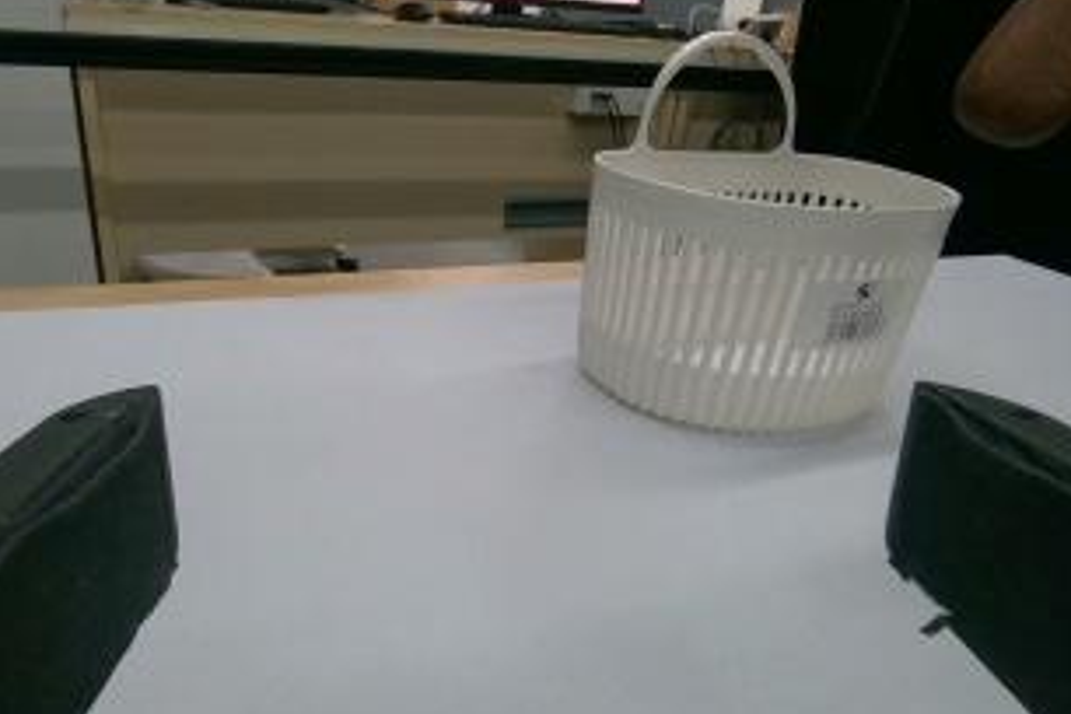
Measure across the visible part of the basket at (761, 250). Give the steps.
Actual size ≈ 14.4 cm
Opposite edges: (593, 181), (911, 310)
Size in the image = √((911 - 593)² + (310 - 181)²) = 343 px
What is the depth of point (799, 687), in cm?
20.5
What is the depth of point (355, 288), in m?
0.529
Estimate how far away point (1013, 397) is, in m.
0.385
